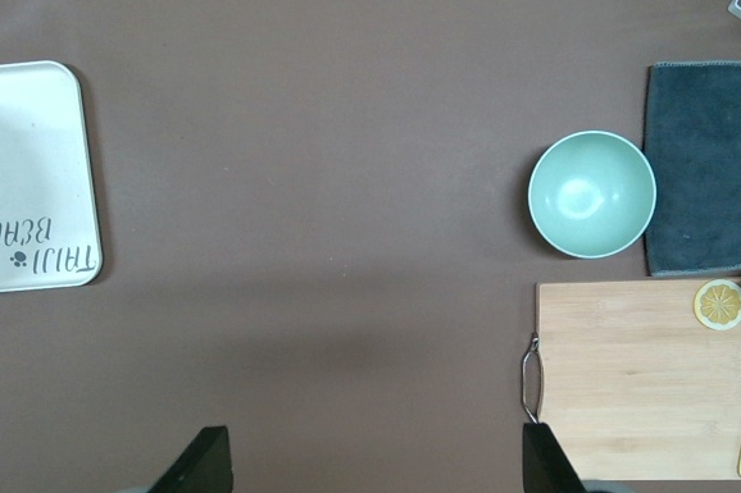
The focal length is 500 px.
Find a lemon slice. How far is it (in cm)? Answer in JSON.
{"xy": [719, 306], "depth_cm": 56.2}
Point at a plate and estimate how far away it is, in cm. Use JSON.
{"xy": [46, 211], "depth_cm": 59.3}
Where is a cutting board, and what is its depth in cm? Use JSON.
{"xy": [645, 400], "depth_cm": 57.5}
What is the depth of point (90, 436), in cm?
61.4
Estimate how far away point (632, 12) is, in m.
0.556
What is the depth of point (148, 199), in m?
0.591
